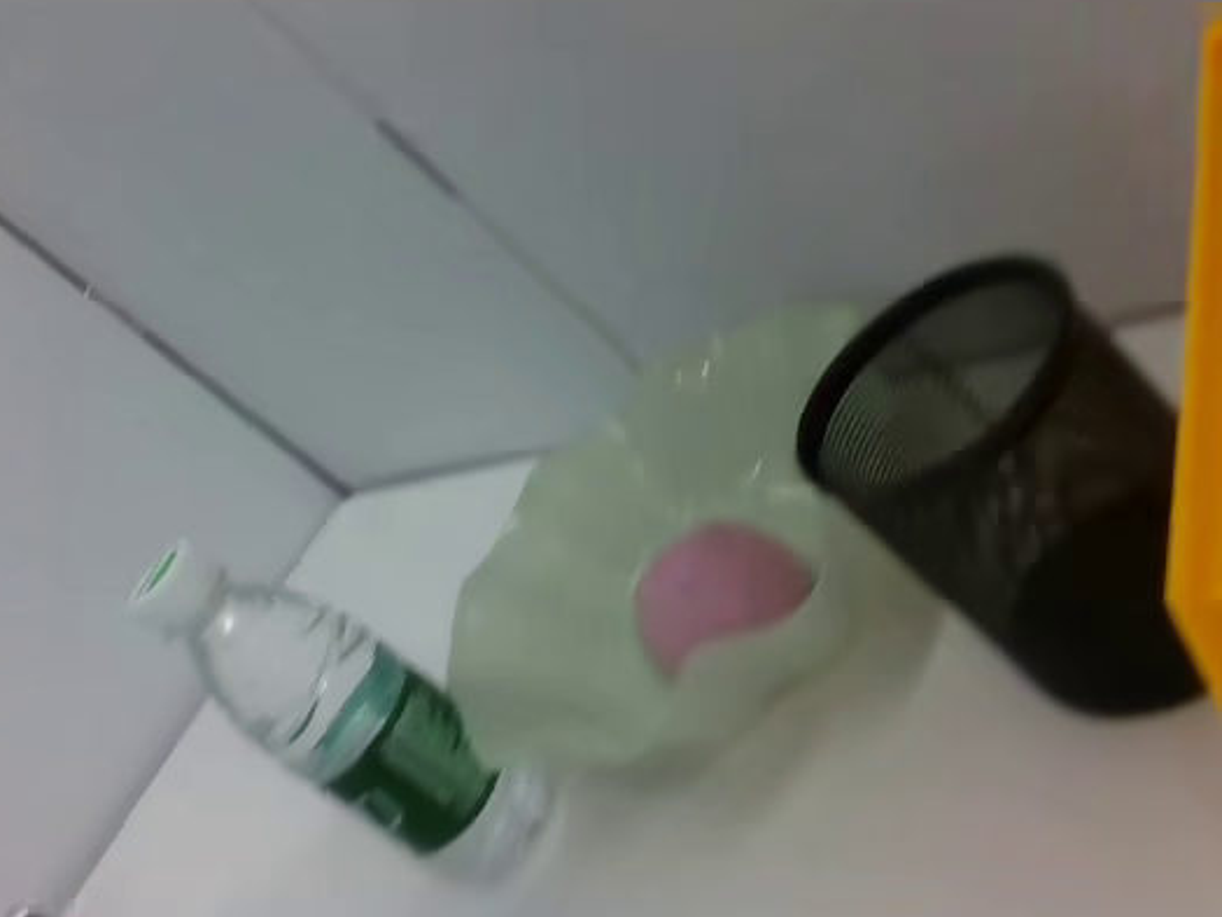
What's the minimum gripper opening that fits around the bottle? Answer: About 54 mm
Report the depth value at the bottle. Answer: About 510 mm
